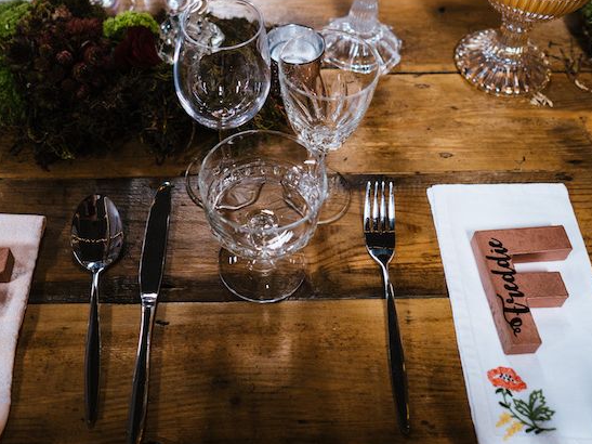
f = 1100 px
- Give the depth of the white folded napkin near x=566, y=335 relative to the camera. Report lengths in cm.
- 82.2 cm.
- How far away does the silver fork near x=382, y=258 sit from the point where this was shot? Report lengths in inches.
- 33.5 in.
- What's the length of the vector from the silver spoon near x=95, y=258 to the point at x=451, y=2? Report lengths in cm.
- 43.8 cm.
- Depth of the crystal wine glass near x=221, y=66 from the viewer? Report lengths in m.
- 0.863 m.
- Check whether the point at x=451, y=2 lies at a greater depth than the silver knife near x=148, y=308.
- Yes.
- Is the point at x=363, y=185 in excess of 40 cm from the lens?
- Yes.
